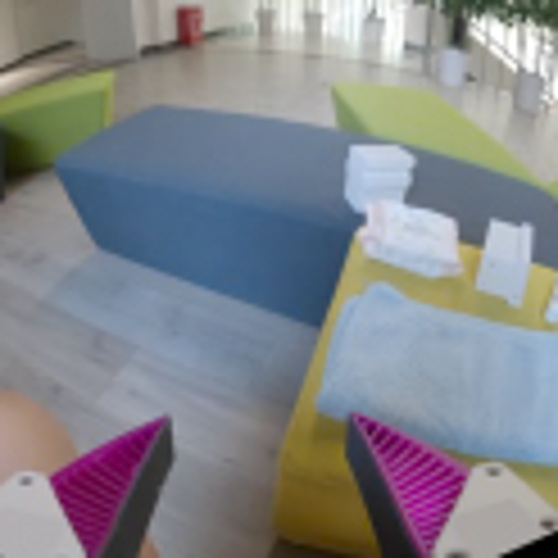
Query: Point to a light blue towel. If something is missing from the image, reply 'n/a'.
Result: (474, 374)
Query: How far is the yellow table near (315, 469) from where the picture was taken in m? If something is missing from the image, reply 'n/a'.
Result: about 0.35 m
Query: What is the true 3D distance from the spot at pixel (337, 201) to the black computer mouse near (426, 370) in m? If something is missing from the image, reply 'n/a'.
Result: n/a
